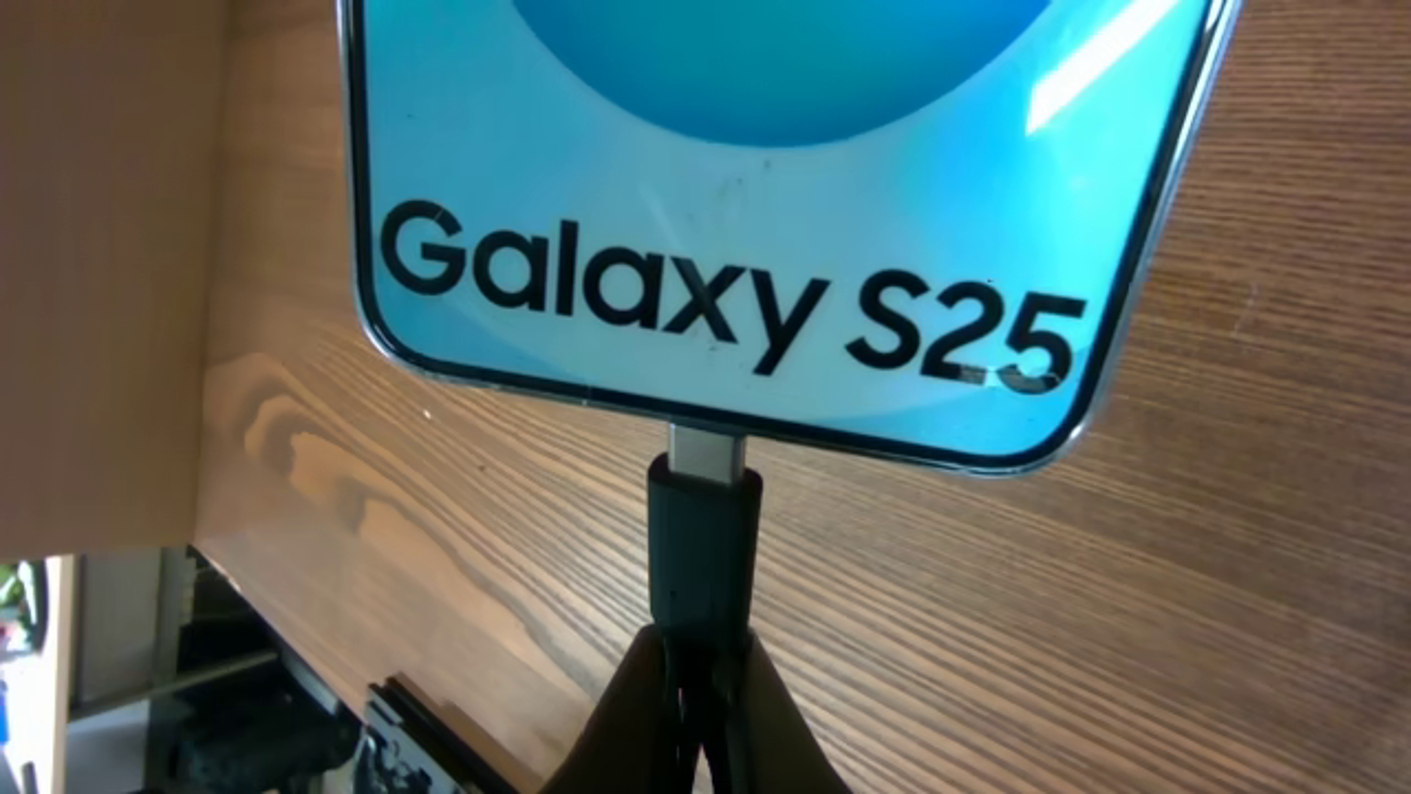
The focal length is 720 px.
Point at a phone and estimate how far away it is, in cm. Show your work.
Pixel: (746, 217)
Edges: (356, 237), (1156, 237)
Apparent size = 1156 − 356 = 800 px
Actual size ≈ 6.9 cm
Distance = focal length × actual size / apparent size = 720 × 6.9 / 800 = 6.2 cm
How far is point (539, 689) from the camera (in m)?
0.421
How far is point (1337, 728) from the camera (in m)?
0.206
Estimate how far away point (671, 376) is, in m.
0.066
